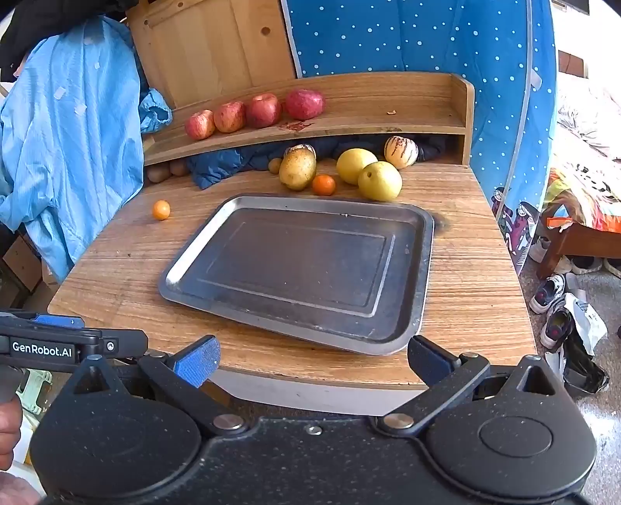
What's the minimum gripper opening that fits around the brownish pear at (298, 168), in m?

0.051 metres

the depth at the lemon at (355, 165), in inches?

14.9 inches

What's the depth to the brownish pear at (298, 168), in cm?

39.6 centimetres

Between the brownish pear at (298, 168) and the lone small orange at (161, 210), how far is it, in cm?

24.3 centimetres

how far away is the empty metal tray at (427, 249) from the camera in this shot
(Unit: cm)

28.4 centimetres

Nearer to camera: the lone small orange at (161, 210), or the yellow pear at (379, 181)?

the yellow pear

